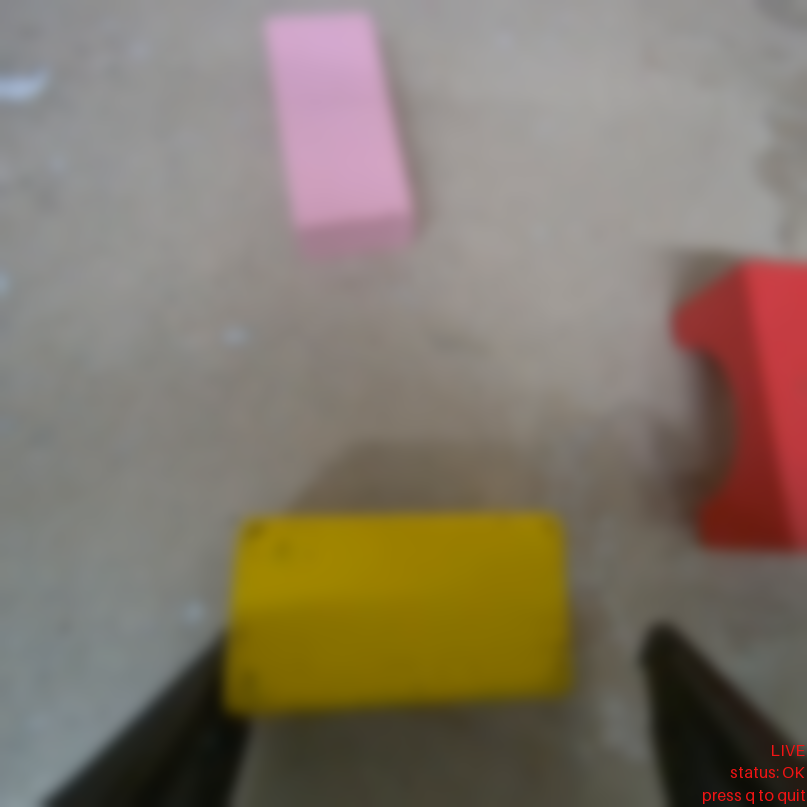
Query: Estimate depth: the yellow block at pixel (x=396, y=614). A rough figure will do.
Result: 3 inches.
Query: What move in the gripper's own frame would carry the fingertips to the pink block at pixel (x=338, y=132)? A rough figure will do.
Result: 1 inch left, then 3 inches up, then 3 inches forward.
